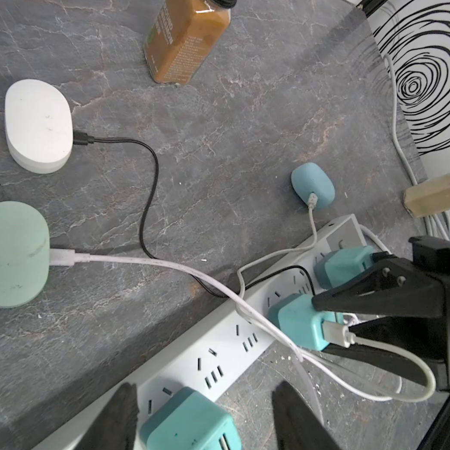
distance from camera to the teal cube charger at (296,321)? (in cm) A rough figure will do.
24cm
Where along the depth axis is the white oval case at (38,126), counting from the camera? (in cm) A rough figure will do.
19cm
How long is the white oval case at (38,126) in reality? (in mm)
61mm
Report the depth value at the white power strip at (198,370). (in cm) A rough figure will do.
21cm
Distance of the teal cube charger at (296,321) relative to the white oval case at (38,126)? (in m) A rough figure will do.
0.24m
